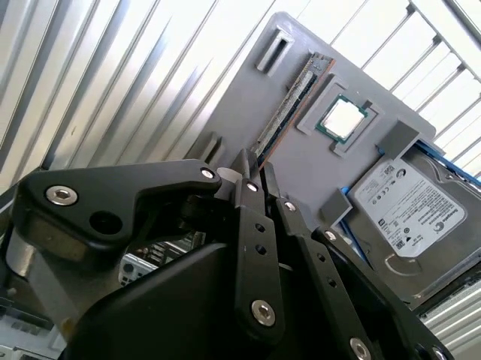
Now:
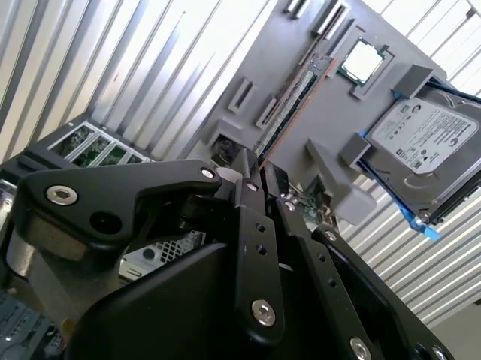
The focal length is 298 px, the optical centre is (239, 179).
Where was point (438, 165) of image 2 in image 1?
[422, 251]
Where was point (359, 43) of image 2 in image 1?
[339, 100]
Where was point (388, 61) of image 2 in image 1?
[371, 119]
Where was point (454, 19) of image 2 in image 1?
[442, 73]
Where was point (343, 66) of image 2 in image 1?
[322, 123]
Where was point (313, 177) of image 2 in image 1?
hidden
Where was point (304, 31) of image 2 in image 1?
[277, 86]
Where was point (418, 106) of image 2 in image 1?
[403, 171]
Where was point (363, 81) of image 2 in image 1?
[344, 138]
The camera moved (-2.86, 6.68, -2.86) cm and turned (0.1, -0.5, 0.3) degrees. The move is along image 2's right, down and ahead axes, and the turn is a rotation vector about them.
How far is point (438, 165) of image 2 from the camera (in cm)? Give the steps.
Same point in image 1: (422, 251)
Lens distortion: small
Corrected for the turn = (422, 251) rotated by (-0.1, 0.5, -0.3) degrees = (426, 251)
Shift in y = 251 - 165 = 86 px
Pixels from centre = 251 - 179 = 72 px
Depth = (focal length * move down - pixels from centre * move ahead) / shift = (298 * 6.68 - 72 * (-2.86)) / 86 = (1990.64 - (-205.92)) / 86 = 2196.56 / 86 = 25.5 cm
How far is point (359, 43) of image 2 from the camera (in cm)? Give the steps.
Same point in image 1: (339, 100)
Lens distortion: small
Corrected for the turn = (339, 100) rotated by (-0.1, 0.5, -0.3) degrees = (341, 100)
Shift in y = 100 - 43 = 57 px
Pixels from centre = 100 - 179 = -79 px
Depth = (focal length * move down - pixels from centre * move ahead) / shift = (298 * 6.68 - (-79) * (-2.86)) / 57 = (1990.64 - 225.94) / 57 = 1764.7 / 57 = 31.0 cm
